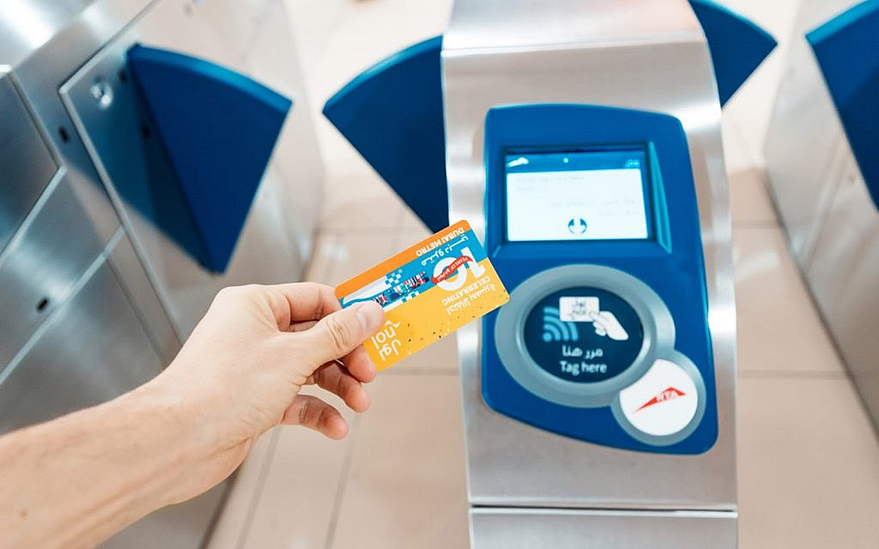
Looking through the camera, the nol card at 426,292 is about 0.62 m away.
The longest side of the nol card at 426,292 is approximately 0.09 m.
